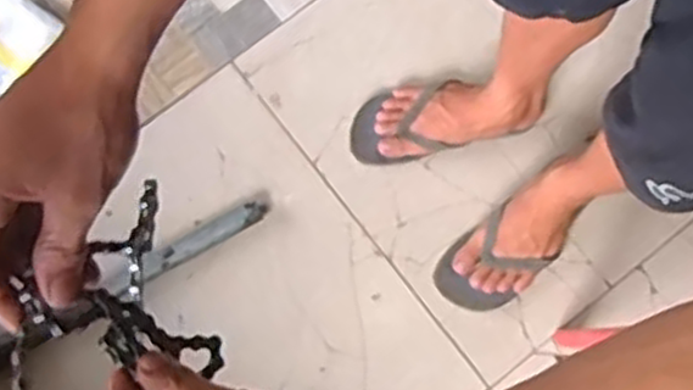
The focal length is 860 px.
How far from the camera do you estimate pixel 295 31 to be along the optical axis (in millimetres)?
1295

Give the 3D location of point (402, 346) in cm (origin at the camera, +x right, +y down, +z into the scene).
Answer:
(7.5, 20.7, 121.7)

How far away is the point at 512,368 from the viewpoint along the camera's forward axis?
47.99 inches

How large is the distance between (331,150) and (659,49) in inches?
23.49

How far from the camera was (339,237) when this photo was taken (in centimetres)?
125.1

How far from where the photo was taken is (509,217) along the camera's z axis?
1.199m

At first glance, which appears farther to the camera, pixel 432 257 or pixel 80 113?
pixel 432 257

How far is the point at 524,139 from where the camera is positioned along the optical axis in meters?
1.277

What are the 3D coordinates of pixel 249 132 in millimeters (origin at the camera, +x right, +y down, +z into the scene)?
(-149, -96, 1285)

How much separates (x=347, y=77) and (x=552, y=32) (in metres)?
0.374

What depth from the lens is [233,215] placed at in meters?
1.221

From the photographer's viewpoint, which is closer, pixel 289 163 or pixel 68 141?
pixel 68 141

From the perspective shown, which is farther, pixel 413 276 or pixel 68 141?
pixel 413 276

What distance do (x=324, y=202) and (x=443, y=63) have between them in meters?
0.275

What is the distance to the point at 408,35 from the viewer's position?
4.222 ft

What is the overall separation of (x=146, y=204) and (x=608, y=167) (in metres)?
0.723

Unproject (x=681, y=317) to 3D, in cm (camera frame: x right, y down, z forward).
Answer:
(14.2, 5.1, 38.0)

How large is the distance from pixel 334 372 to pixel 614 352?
33.58 inches

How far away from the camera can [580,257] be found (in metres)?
1.255

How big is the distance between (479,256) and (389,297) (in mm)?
139

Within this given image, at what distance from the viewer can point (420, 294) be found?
1234 millimetres
